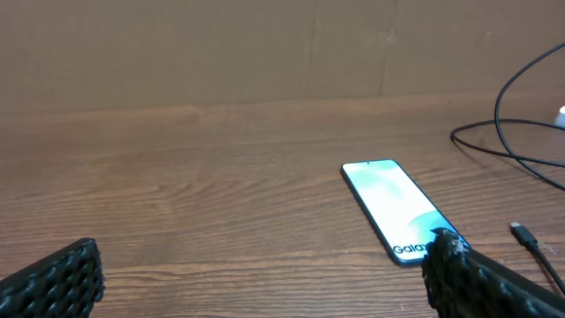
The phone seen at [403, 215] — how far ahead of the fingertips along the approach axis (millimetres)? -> 195 millimetres.
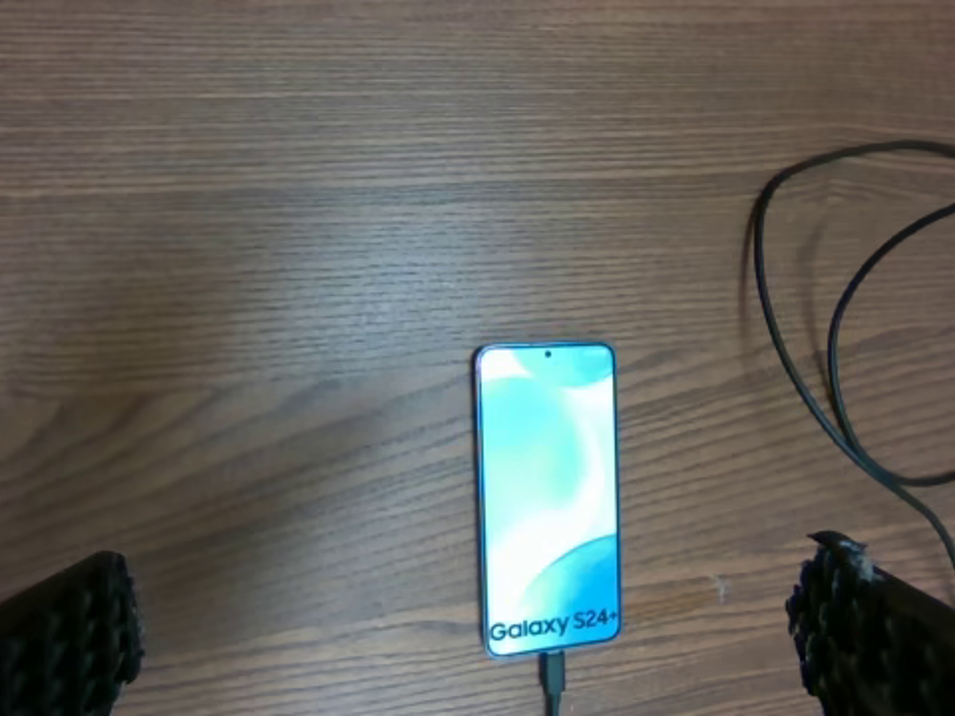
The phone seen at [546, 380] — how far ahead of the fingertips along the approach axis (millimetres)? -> 219 millimetres.
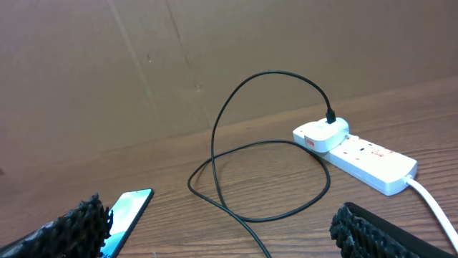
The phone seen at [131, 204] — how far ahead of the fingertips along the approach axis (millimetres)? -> 261 millimetres.
